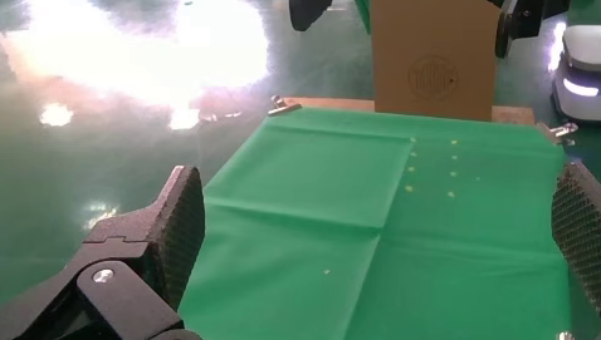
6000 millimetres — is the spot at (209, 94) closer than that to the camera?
yes
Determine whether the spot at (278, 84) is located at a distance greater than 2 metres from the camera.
yes
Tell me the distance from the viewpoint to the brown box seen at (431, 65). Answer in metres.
around 1.601 metres
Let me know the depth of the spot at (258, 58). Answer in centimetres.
around 300.4 centimetres
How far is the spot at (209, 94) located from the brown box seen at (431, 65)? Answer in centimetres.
around 136.6 centimetres
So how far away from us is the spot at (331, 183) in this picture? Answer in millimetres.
around 929 millimetres
